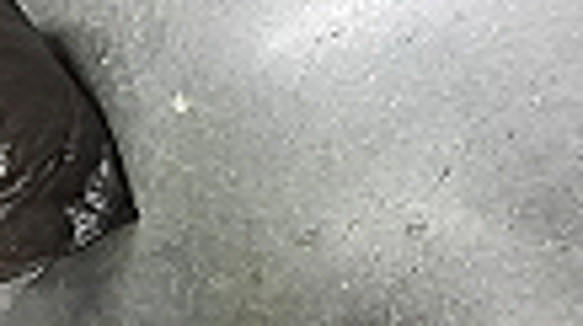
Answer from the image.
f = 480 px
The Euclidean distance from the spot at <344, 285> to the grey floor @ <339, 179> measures 3.2 inches.
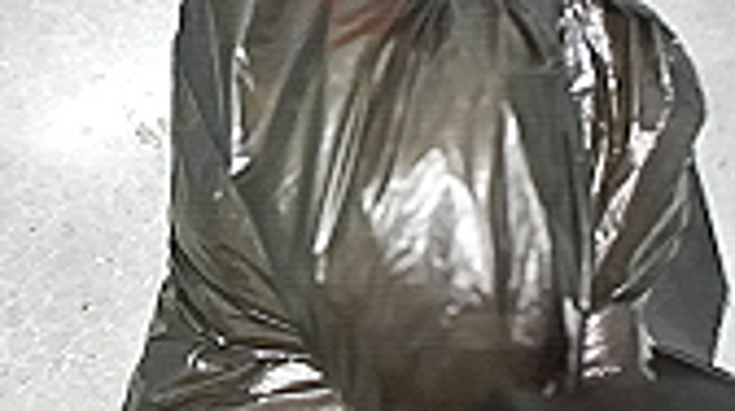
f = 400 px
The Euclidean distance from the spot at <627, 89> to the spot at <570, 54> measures 0.9 inches.
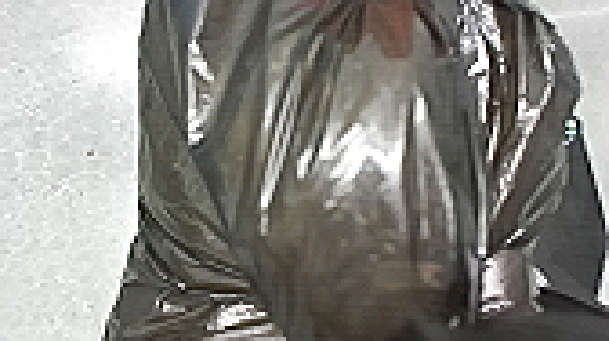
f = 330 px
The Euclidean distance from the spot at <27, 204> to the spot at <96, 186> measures 4.7 inches.
